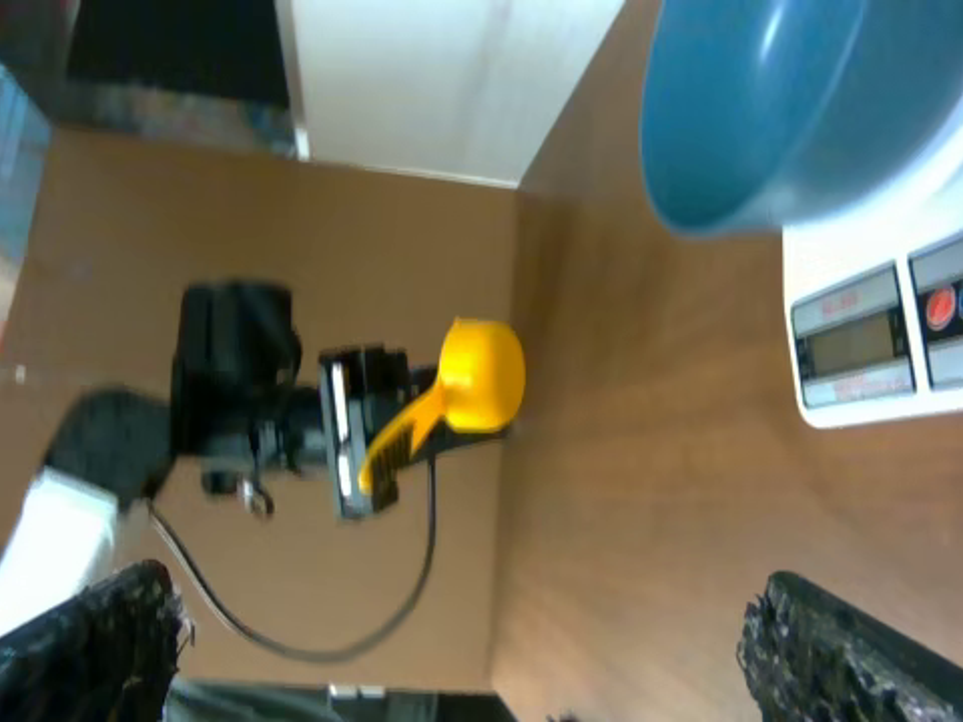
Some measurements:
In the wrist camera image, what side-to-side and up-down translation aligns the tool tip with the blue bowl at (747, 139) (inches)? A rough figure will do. Move 6 inches to the right and 1 inch up.
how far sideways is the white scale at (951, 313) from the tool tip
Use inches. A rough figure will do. 7 inches to the right or so.
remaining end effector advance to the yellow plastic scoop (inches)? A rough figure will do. I'd say 9 inches.
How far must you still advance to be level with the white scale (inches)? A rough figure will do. I'd say 6 inches.
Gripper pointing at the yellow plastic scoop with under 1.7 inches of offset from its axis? No
